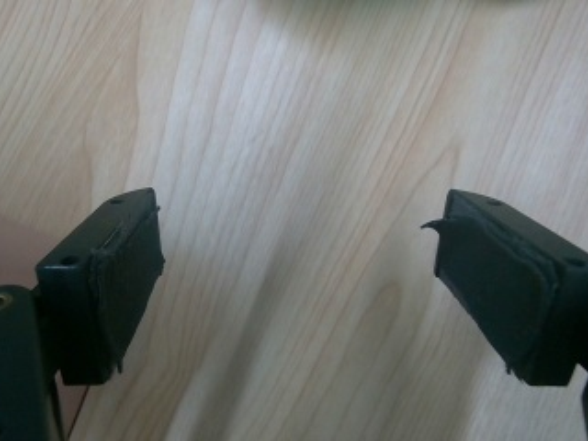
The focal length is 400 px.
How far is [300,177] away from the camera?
138mm

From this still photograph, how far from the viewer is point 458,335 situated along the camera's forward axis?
12.3cm

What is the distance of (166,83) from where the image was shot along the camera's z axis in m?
0.155

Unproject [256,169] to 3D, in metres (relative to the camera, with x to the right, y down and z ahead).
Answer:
(-0.014, -0.018, 0.142)

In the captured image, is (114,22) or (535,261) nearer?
(535,261)

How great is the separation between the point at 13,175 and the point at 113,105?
0.172 ft

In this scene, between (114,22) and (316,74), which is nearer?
(316,74)

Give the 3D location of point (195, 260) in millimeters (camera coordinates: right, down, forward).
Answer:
(-35, 14, 140)

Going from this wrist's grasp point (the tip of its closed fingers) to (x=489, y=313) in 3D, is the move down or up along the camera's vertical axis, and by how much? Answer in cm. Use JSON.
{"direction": "down", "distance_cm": 1.8}

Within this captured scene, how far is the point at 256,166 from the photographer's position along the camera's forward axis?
0.142 m

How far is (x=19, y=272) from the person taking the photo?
15.4 cm

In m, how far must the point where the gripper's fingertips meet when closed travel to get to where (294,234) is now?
0.024

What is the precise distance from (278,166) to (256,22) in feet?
0.194

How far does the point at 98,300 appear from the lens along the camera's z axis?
7.0 centimetres

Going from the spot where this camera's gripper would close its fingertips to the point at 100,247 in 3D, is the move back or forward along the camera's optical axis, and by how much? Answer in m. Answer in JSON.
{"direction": "back", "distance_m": 0.038}

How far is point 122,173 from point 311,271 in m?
0.083

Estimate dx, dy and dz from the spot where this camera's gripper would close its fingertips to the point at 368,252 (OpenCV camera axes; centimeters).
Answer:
(2.1, 0.8, 1.8)

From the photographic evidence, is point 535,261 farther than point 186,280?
No

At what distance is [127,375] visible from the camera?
5.41 inches

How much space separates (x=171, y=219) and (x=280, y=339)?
0.058 metres

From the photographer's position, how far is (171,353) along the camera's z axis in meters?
0.136

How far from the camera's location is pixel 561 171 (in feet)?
0.417

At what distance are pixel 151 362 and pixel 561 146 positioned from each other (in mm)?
152

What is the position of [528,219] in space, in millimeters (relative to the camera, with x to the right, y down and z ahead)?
(50, 0, 87)

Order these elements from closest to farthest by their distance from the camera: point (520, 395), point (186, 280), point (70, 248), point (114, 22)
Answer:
point (70, 248), point (520, 395), point (186, 280), point (114, 22)

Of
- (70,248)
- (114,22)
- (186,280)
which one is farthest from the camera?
(114,22)

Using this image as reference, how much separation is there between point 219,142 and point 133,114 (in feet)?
0.131
